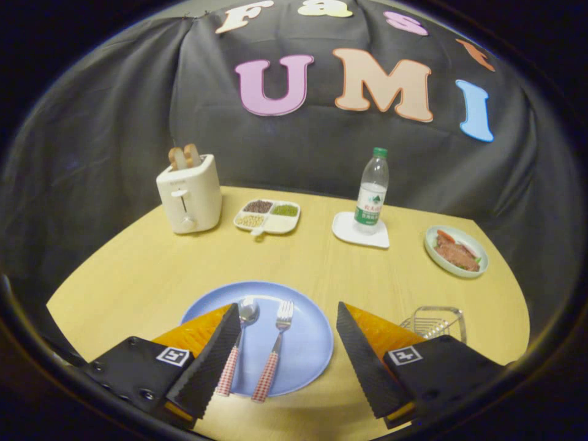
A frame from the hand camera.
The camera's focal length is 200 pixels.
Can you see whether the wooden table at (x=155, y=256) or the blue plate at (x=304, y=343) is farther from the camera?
Farther: the wooden table

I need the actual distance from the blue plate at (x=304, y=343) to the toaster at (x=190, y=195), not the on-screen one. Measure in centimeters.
My estimate is 40.1 cm.

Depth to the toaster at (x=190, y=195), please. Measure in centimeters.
Roughly 40.8 cm.

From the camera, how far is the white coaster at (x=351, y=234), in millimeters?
I'd say 475 mm.

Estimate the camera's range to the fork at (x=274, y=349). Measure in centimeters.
20.9 cm, roughly.

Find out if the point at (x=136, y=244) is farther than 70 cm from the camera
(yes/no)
No.

